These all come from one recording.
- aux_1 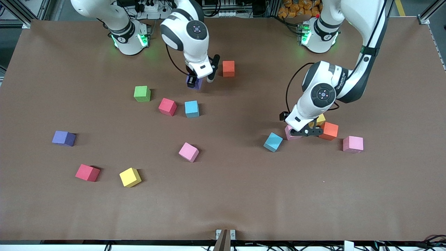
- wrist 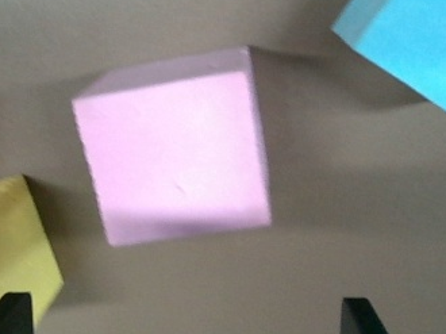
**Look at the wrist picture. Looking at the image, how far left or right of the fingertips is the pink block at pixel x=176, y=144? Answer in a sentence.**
The sideways correction needed to align the end effector with the pink block at pixel x=176, y=144 is 0.6 cm left.

